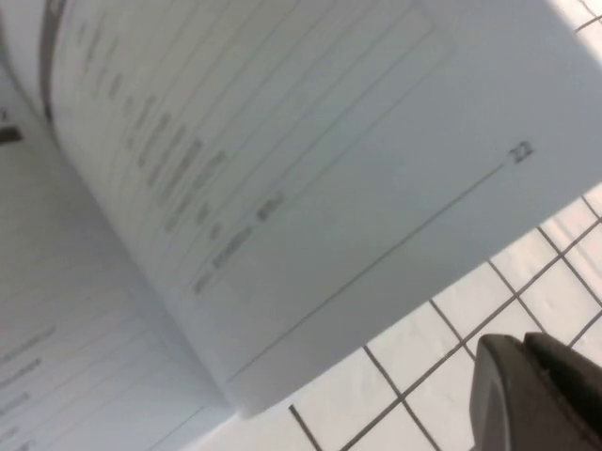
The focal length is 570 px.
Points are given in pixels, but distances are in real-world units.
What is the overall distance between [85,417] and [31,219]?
8.8cm

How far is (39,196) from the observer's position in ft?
0.837

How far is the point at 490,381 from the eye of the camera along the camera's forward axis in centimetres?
10.3

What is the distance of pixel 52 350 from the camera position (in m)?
0.239

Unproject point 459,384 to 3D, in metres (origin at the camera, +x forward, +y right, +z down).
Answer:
(0.309, 0.088, 0.082)

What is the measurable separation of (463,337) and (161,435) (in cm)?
17.7

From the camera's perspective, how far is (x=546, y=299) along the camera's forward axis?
14.28 inches

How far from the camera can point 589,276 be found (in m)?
0.383

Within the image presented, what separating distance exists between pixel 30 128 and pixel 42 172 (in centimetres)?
2.8

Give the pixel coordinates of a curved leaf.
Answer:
[310, 169]

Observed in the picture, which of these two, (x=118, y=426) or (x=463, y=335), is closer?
(x=118, y=426)

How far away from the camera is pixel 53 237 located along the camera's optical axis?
0.250m

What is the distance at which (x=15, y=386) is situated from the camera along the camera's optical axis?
23.0 cm

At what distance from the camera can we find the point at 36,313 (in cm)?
24.0

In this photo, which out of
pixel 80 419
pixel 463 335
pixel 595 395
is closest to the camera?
pixel 595 395

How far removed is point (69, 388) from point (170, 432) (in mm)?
46

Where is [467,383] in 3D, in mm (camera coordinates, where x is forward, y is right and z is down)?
(313, 93, 83)

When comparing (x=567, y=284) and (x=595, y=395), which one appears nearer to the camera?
(x=595, y=395)
